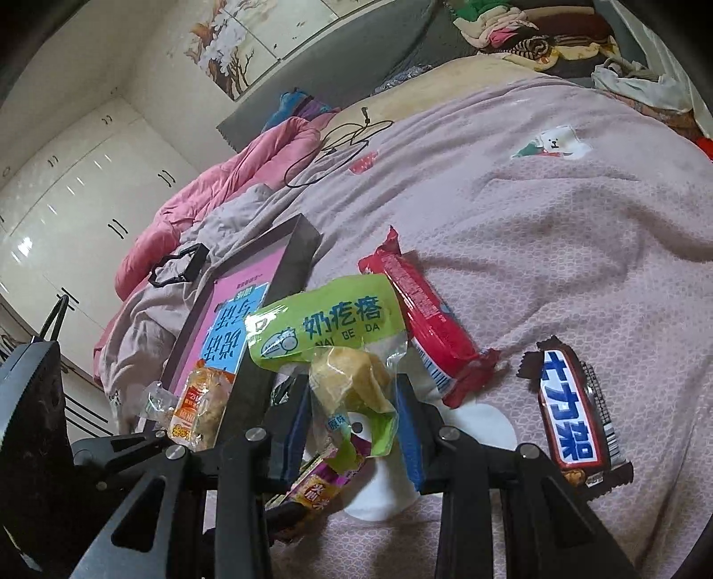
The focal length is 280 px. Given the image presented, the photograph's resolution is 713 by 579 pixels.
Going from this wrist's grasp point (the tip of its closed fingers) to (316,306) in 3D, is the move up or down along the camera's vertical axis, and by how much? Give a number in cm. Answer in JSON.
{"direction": "up", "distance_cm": 3.9}

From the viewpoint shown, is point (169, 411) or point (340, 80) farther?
point (340, 80)

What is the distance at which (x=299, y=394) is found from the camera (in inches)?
3.97

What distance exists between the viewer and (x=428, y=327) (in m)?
0.125

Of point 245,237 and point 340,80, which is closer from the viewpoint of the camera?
point 245,237

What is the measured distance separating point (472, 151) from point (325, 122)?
164.6 cm

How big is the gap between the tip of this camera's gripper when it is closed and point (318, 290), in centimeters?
5.1

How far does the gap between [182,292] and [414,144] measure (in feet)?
1.603

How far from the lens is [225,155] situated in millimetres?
2228

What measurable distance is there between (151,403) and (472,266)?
0.308 meters

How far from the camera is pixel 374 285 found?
13.4 centimetres

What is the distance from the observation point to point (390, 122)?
1.889ft

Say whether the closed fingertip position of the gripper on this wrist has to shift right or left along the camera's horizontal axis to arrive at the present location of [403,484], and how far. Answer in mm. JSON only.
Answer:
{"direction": "right", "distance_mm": 23}

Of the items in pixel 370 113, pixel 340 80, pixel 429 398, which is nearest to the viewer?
pixel 429 398

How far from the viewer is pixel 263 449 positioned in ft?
0.234

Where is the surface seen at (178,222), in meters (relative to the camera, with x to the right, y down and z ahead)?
(-0.608, -0.308, 0.775)

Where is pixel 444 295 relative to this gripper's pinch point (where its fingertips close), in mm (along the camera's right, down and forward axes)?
(50, -46, 21)

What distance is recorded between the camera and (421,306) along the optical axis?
132mm

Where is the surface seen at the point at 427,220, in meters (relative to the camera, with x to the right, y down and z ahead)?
(0.061, -0.076, 0.214)

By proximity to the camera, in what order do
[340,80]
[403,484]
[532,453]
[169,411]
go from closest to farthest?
[532,453] < [403,484] < [169,411] < [340,80]

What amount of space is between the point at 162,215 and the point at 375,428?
3.686ft

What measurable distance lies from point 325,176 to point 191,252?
345 millimetres

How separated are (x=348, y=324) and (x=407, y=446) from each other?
60 millimetres

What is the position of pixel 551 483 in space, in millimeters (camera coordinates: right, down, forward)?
(54, 47, 49)

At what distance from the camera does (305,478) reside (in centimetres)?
12.1

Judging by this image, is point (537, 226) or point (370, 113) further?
point (370, 113)

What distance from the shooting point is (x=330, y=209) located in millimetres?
337
